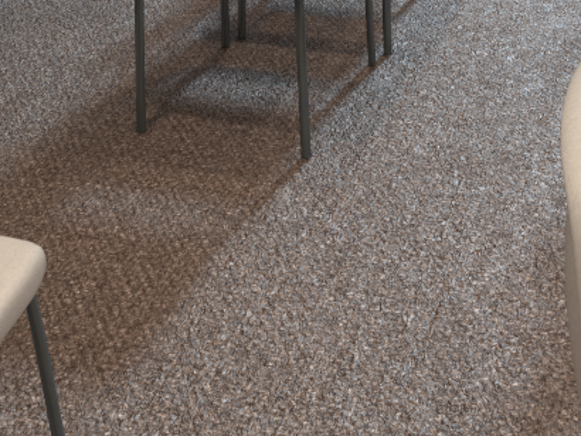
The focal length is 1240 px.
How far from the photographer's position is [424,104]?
3015 millimetres

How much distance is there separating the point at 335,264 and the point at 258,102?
28.2 inches

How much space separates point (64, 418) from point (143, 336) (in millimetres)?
232

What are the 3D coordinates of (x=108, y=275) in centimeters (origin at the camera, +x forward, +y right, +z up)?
(245, -35, -10)

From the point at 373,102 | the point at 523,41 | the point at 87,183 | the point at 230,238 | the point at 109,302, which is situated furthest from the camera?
the point at 523,41

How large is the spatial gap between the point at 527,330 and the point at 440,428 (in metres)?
0.30

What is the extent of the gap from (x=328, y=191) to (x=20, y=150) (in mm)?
734

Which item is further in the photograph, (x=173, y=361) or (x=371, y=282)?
(x=371, y=282)

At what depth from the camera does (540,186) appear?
2.67 metres

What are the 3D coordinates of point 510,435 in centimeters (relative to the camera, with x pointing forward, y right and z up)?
(205, 34, -33)

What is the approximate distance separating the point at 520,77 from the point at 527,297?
0.93 metres

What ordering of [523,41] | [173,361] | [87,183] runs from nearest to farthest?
[173,361], [87,183], [523,41]

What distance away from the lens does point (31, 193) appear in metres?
2.72

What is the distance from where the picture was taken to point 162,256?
2.50m

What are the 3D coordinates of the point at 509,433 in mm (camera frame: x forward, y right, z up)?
(2048, 341, -328)

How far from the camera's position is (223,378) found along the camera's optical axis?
218 cm

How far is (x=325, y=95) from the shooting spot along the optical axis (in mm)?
3072

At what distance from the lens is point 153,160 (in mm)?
2822

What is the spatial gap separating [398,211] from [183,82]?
2.66 feet

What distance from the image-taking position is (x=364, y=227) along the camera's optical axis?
2.56m

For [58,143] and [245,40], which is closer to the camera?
[58,143]

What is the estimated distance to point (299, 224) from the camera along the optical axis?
2578 mm

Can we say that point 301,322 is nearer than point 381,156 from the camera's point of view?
Yes
